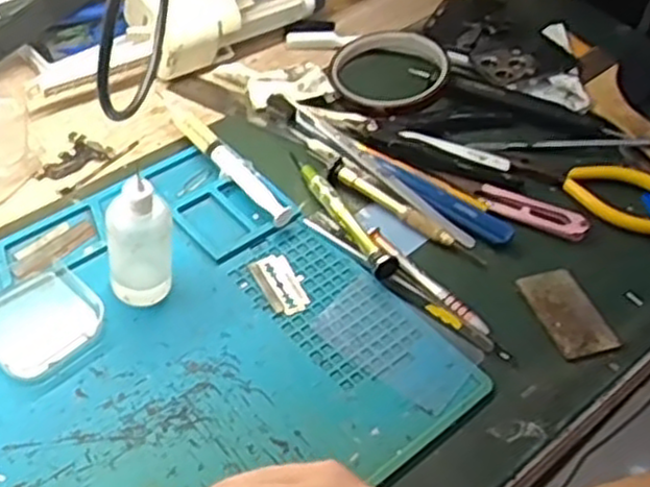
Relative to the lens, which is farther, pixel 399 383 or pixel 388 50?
pixel 388 50

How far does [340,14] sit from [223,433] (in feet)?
1.35

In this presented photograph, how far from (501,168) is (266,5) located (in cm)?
20.9

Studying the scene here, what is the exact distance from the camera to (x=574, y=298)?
19.07 inches

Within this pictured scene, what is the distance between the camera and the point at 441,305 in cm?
46.2

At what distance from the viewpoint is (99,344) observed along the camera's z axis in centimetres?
40.8

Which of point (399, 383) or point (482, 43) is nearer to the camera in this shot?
point (399, 383)

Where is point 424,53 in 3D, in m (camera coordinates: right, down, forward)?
(0.070, -0.139, 0.603)

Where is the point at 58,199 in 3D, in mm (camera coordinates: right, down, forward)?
(-169, -28, 478)

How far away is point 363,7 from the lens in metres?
0.68

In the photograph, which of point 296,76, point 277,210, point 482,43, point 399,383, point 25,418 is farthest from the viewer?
point 482,43

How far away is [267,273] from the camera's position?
461 millimetres

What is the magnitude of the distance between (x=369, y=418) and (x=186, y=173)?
20.6 cm

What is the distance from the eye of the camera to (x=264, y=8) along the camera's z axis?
1.930ft

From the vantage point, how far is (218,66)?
589 millimetres

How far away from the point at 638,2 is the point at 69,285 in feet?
2.92

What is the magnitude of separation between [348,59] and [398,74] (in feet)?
0.13

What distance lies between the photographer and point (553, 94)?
0.60m

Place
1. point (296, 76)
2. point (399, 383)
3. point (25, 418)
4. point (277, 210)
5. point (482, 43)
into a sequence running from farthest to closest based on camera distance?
point (482, 43) > point (296, 76) > point (277, 210) > point (399, 383) > point (25, 418)

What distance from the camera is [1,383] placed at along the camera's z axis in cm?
38.0

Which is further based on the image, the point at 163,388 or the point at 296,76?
the point at 296,76

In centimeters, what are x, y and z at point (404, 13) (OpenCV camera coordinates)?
(6.4, -19.4, 69.1)

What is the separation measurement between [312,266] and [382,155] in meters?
0.10
